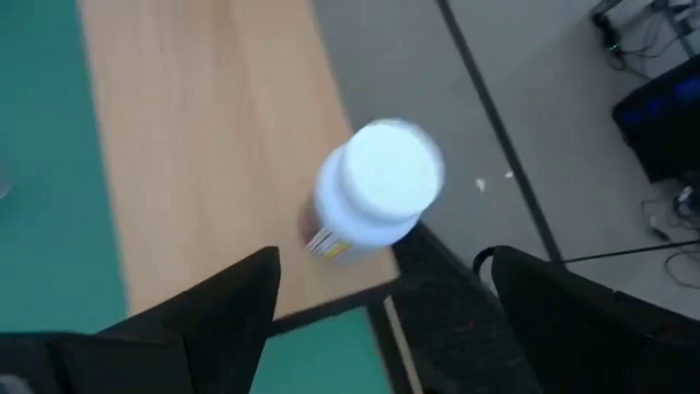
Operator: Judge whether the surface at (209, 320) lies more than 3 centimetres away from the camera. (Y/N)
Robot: Y
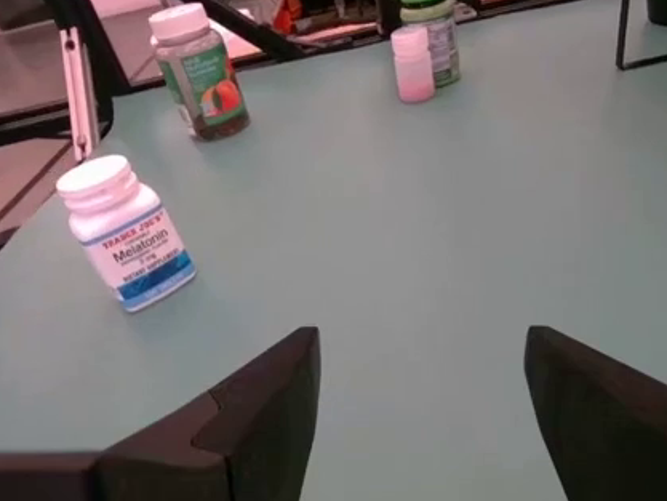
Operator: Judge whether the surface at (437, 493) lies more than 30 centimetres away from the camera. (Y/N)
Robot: N
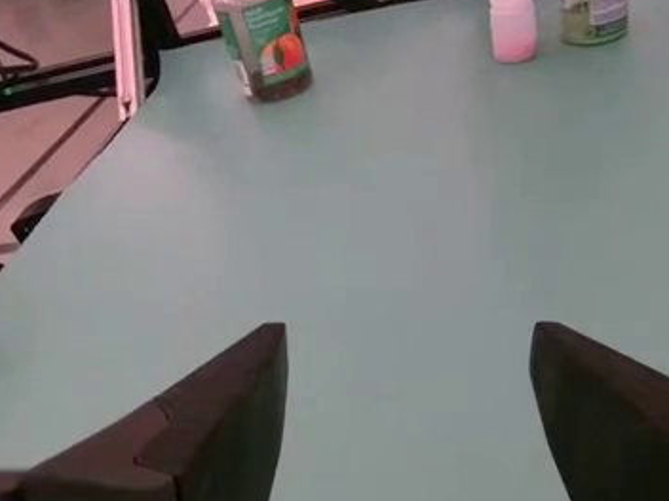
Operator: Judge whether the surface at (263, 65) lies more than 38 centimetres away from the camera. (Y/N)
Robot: Y
